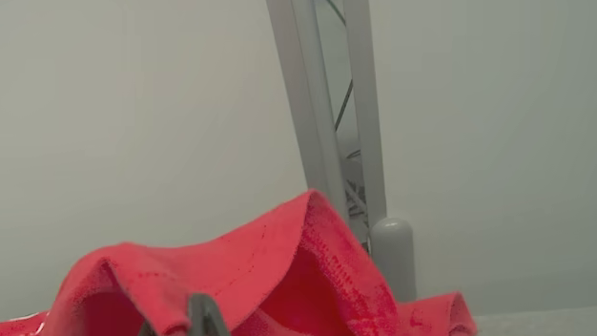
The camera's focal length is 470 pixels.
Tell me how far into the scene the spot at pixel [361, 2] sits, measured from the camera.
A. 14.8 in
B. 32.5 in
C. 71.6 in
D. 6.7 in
A
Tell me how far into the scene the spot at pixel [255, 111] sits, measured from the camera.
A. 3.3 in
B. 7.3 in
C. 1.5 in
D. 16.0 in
D
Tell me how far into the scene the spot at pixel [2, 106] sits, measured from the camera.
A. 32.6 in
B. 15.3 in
B
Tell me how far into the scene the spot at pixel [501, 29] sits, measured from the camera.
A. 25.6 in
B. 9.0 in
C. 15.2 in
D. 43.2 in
C
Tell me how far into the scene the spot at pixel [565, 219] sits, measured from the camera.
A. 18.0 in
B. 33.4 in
A
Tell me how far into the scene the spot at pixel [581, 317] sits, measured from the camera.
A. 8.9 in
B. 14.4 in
A
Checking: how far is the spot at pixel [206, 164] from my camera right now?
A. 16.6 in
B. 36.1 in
A
